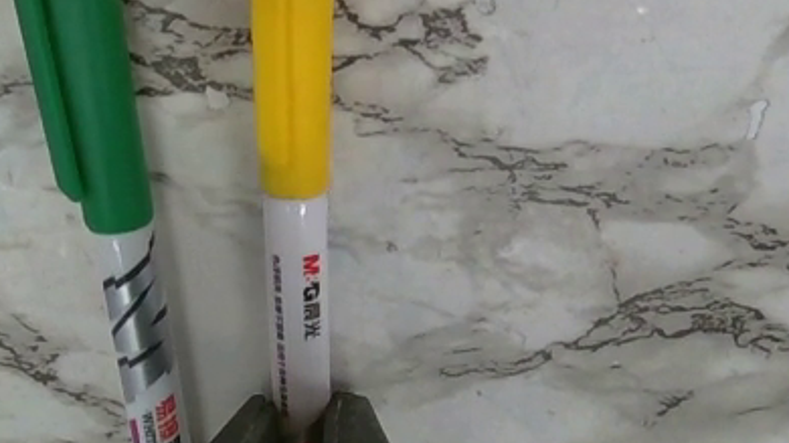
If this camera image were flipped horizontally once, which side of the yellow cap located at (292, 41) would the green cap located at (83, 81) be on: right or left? right
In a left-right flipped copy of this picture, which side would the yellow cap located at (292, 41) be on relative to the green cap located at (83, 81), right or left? left
